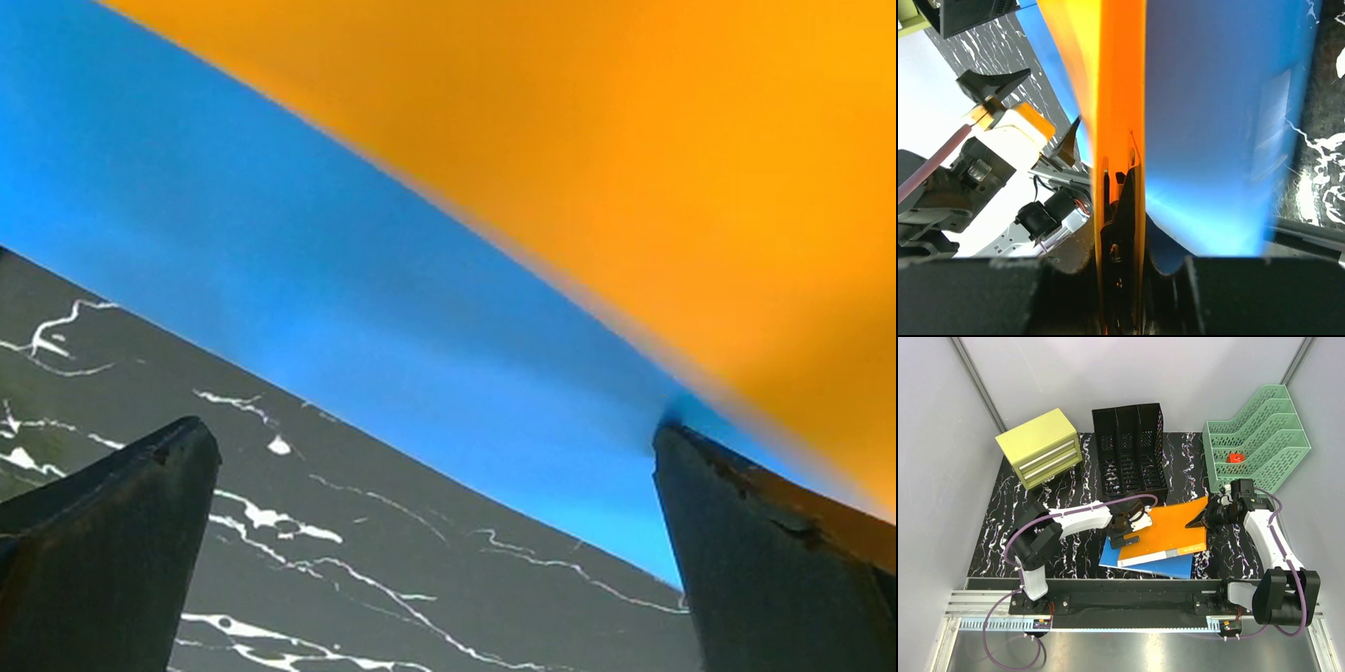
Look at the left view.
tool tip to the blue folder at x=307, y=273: 4 cm.
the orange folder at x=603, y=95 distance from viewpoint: 11 cm.
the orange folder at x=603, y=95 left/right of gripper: Right.
